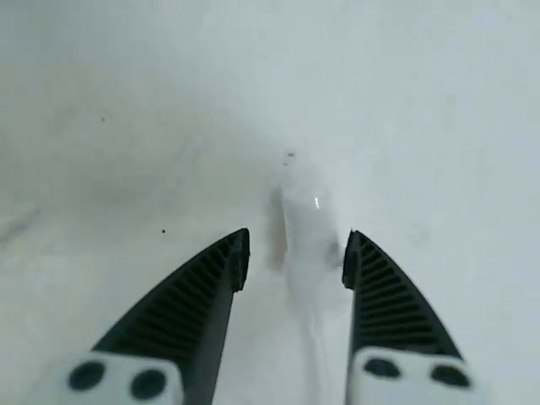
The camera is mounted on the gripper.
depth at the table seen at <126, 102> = 15 centimeters
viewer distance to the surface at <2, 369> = 19 centimeters
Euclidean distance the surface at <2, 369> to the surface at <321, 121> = 20 centimeters
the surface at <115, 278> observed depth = 18 centimeters
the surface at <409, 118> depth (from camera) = 15 centimeters
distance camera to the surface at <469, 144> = 15 centimeters
